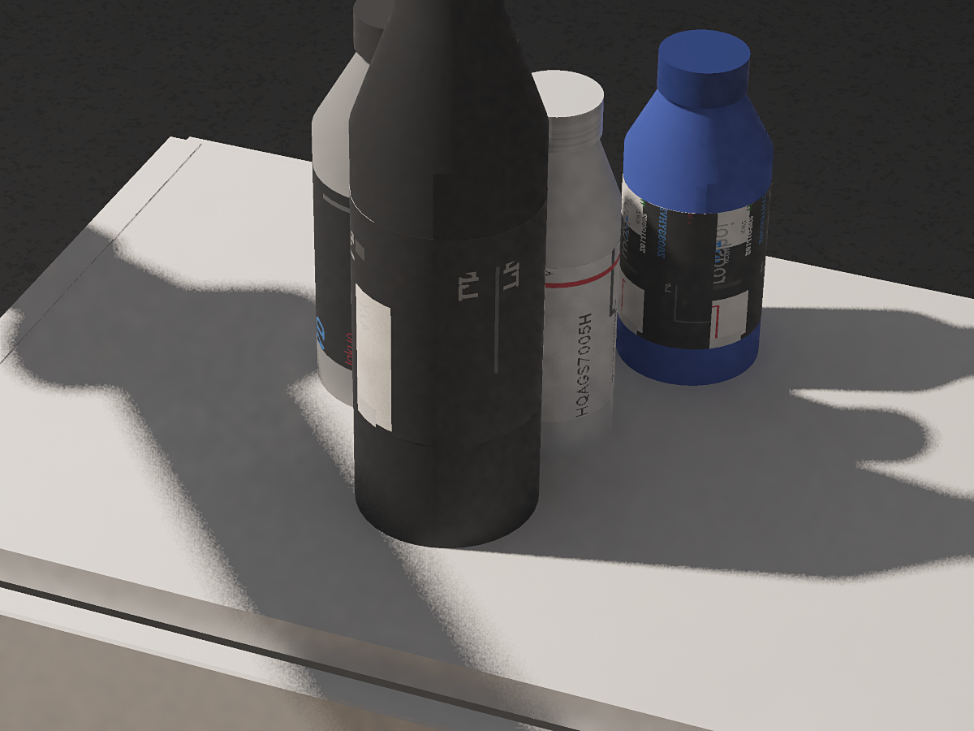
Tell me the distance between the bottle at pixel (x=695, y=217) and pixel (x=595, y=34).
262.0 cm

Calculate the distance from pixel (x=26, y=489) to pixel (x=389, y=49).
20.5 cm

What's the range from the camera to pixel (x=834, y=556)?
95.0 cm

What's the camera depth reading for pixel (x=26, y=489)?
97.4 cm

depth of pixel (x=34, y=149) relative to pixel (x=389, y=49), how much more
247.3 cm

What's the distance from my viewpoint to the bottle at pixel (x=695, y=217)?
98.9 cm

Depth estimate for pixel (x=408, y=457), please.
93.4 cm

